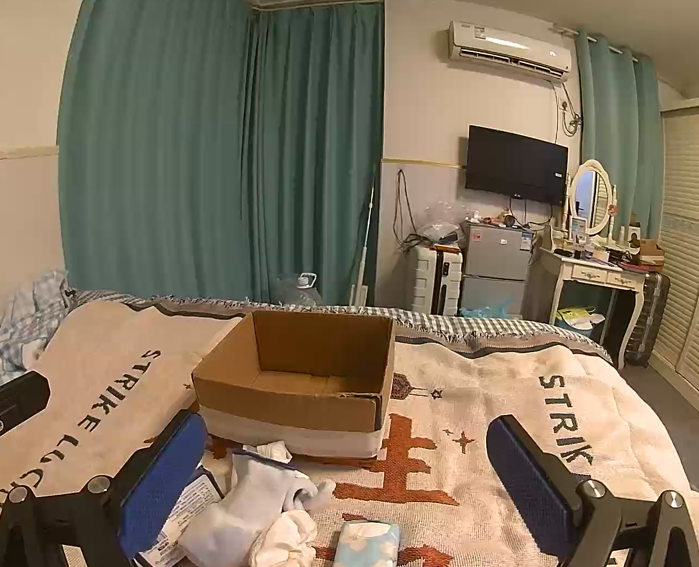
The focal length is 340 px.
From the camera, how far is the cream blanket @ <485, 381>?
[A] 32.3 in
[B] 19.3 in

[B]

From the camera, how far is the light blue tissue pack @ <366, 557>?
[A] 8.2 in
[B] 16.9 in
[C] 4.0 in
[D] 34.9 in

[A]

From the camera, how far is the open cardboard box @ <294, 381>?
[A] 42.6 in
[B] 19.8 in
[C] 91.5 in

[B]

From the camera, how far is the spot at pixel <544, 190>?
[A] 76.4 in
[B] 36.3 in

[A]

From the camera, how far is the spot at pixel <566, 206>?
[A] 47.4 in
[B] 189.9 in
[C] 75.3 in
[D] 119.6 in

[C]

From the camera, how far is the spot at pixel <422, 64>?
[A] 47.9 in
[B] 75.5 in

[B]

